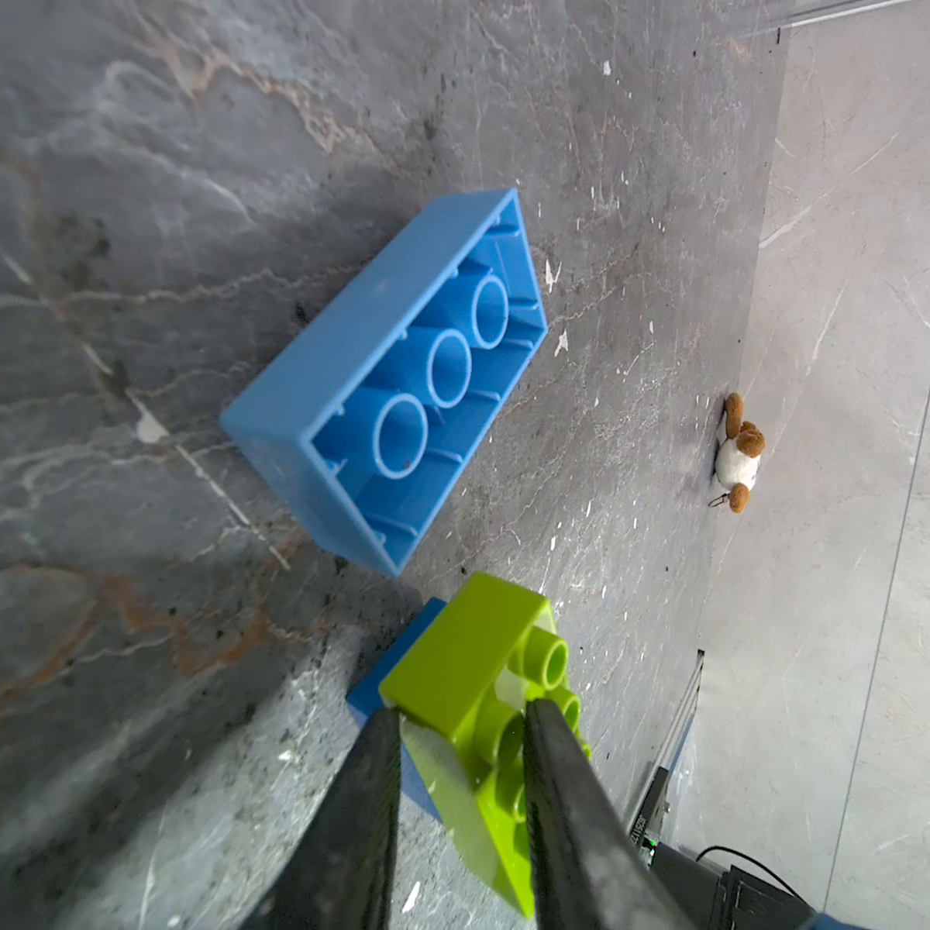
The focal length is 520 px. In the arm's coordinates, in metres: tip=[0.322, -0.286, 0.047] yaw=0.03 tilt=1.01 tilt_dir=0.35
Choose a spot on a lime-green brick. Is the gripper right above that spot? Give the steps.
Lime-green brick: at (470, 683)
Where the gripper would land: (463, 739)
Gap right in the picture ≈ 0.003 m
Gap up in the picture ≈ 0.009 m
Picture right, in the arm's axes = (cos(yaw), sin(yaw)) = (cos(0.03), sin(0.03)) = (1.000, 0.030)
Picture up, in the arm's axes = (-sin(yaw), cos(yaw)) = (-0.030, 1.000)
Move = gap right × picture right + gap up × picture up = 0.003 × (1.000, 0.030) + 0.009 × (-0.030, 1.000) = (0.003, 0.009) m
New position = tip + move = (0.322, -0.286) + (0.003, 0.009) = (0.325, -0.277) m
Distance to move = √(0.003² + 0.009²) = 0.009 m
Lined up (within 0.02 m)? 0.009 < 0.02, so yes
